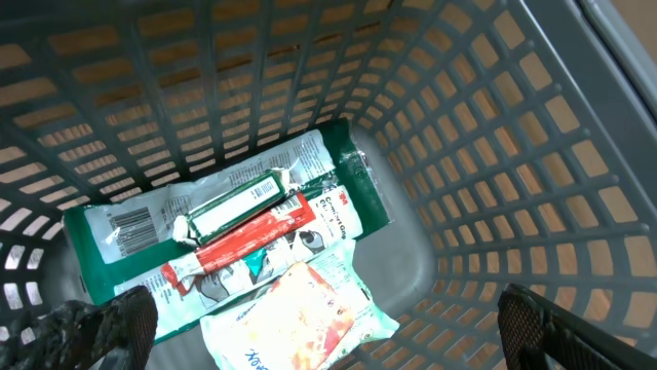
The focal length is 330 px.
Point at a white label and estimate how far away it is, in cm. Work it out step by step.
Location: (208, 221)
Edge pixels: (197, 228), (277, 184)
Apparent size = sqrt((277 - 197)**2 + (228 - 184)**2) = 91 px
True size ~ 8.2 cm
Distance = focal length * true size / apparent size = 330 * 8.2 / 91 = 29.7 cm
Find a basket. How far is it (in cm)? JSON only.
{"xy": [489, 90], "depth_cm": 25.6}
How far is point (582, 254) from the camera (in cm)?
24.3
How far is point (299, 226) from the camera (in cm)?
34.5
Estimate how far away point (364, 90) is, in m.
0.34
